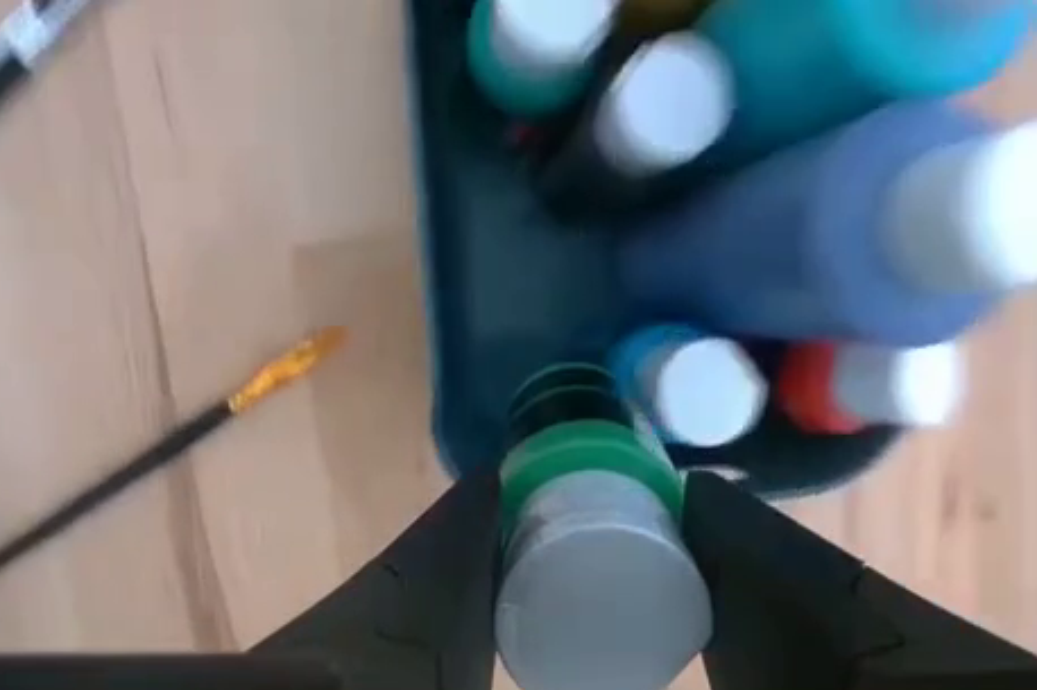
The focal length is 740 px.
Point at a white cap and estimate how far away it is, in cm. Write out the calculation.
Location: (1008, 204)
Edge pixels: (984, 136), (1029, 283)
Span in pixels = √((1029 - 984)² + (283 - 136)²) = 154 px
True span ≈ 2.6 cm
Depth = focal length · true span / span in pixels = 740 · 2.6 / 154 = 12.5 cm
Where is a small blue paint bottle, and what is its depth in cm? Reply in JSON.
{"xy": [535, 37], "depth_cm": 16.3}
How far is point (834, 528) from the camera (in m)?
0.306
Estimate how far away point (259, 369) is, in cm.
25.8
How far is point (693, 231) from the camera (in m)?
0.193
